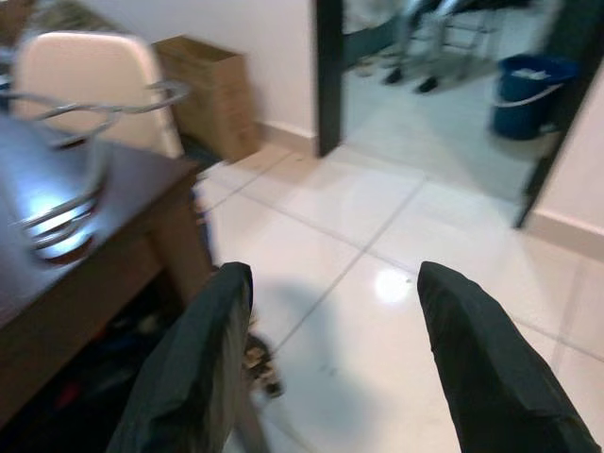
Query: Estimate how far from the lens the spot at pixel (x=112, y=48) is.
Result: 0.449 meters
Query: Is the separation between the spot at pixel (x=461, y=282) and the camera under 0.2 meters? Answer yes or no.
Result: Yes
Query: How far off is the spot at pixel (x=578, y=229) from whoever took this picture?
Result: 1.082 meters
Query: i need the depth for the spot at pixel (x=511, y=400)
Result: 0.064 meters
Query: what is distance of the spot at pixel (x=392, y=273) to the camera
Result: 1.111 meters
